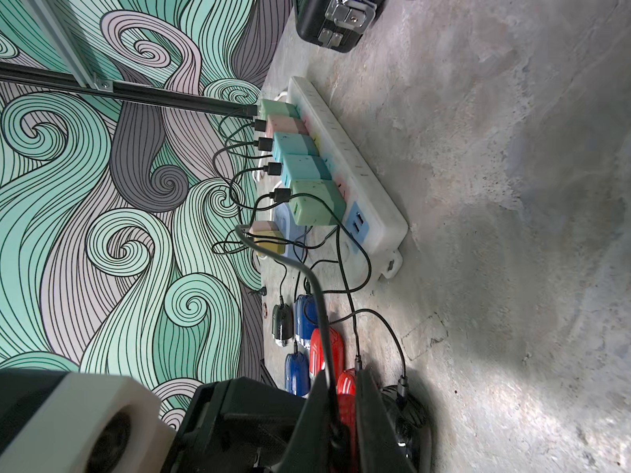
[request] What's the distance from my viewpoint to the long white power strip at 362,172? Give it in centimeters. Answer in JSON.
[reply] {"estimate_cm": 25.1}
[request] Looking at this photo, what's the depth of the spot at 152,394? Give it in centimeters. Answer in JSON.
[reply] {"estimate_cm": 12.1}
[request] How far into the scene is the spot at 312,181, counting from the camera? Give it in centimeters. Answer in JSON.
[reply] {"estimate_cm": 26.0}
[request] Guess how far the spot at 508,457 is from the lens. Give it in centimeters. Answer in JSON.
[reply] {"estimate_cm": 14.4}
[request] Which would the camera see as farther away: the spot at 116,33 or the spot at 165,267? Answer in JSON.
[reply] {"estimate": "spot at 165,267"}
